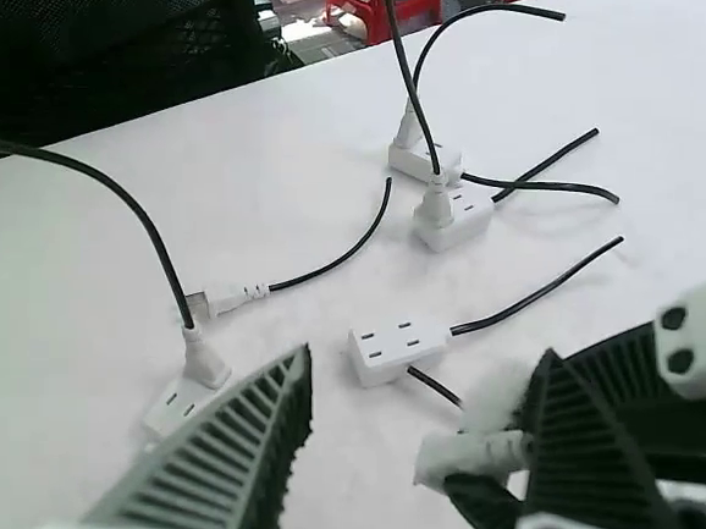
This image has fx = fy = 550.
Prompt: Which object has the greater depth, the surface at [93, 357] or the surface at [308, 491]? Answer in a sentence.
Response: For the surface at [93, 357] versus the surface at [308, 491], the deeper object is the surface at [93, 357].

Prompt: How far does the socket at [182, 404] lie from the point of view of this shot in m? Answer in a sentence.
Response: Judging by eye, the socket at [182, 404] is 0.294 m from the camera.

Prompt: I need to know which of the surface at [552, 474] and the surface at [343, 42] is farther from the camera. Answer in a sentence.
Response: In this photo, of the surface at [552, 474] and the surface at [343, 42], the more distant one is the surface at [343, 42].

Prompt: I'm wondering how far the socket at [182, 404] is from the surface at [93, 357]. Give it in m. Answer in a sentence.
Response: The 3D distance between the surface at [93, 357] and the socket at [182, 404] comes to 0.068 m.

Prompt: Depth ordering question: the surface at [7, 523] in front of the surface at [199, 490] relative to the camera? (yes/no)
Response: No.

